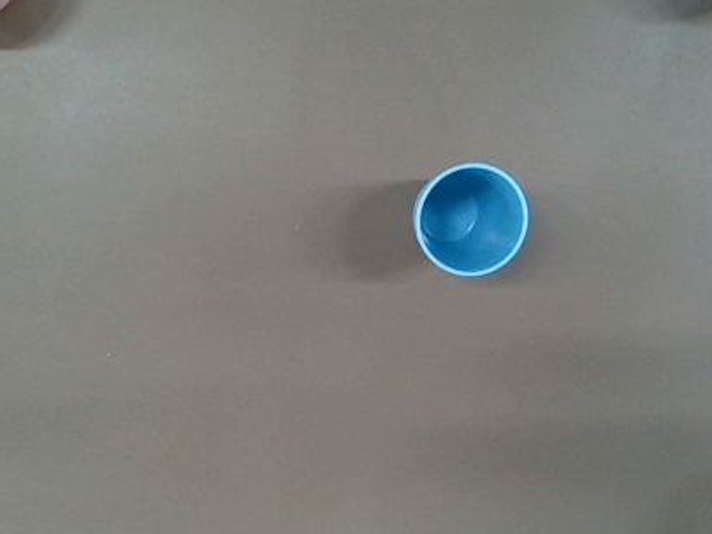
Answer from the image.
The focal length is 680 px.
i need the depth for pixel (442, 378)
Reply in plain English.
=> I'd estimate 23.8 in.
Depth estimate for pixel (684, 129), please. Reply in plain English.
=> 22.9 in from the camera.
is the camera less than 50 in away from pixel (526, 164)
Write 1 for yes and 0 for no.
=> 1
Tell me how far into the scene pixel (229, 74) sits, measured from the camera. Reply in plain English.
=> About 22.3 in.
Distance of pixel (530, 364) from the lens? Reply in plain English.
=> The depth is 23.8 in.
